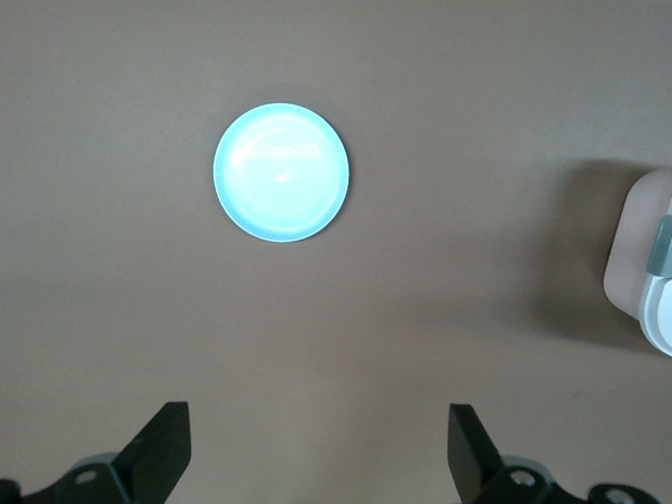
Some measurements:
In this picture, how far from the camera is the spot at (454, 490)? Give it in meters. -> Around 0.673 meters
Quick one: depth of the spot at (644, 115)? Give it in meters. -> Around 0.571 meters
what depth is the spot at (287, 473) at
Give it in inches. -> Around 27.1 inches
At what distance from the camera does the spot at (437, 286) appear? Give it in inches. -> Around 24.6 inches
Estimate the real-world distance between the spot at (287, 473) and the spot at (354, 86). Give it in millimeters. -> Around 590 millimeters
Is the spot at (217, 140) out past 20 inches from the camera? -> Yes
